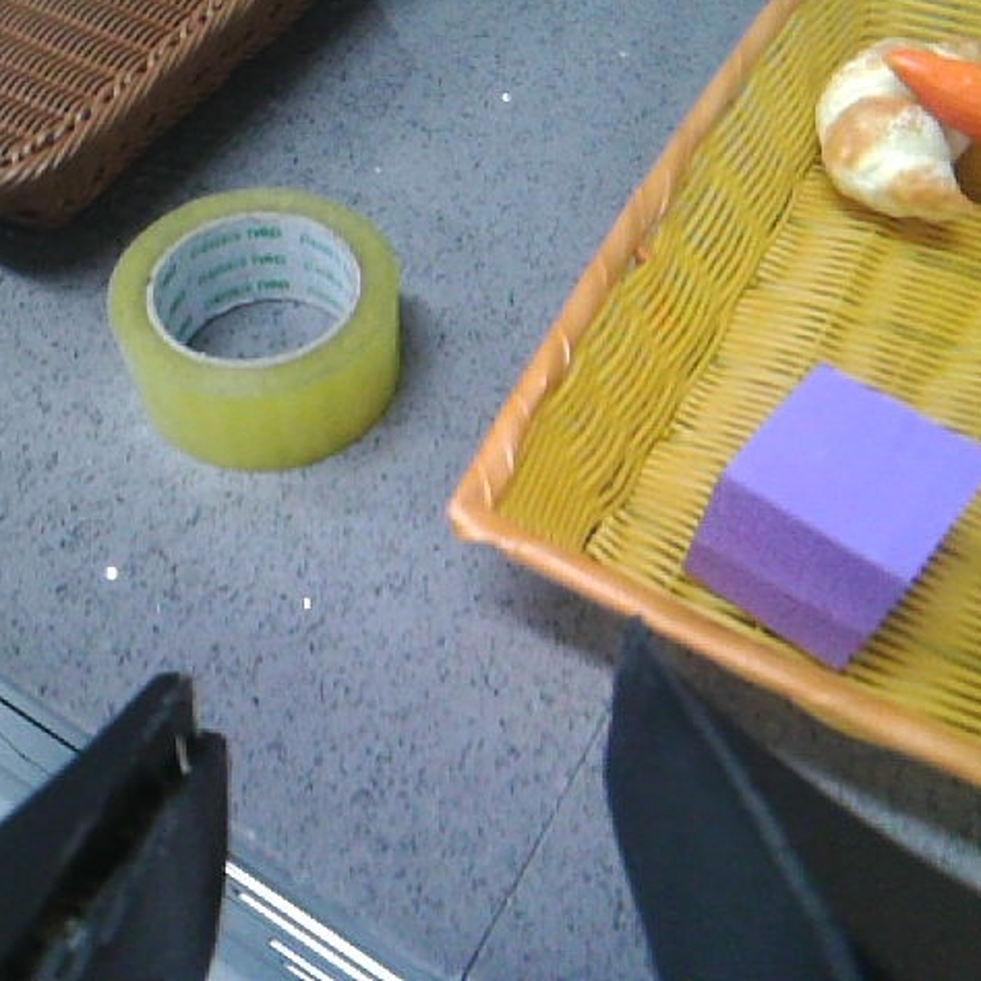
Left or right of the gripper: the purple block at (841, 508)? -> right
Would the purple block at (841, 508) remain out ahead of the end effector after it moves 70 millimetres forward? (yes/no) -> Yes
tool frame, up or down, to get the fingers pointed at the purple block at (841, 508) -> Down
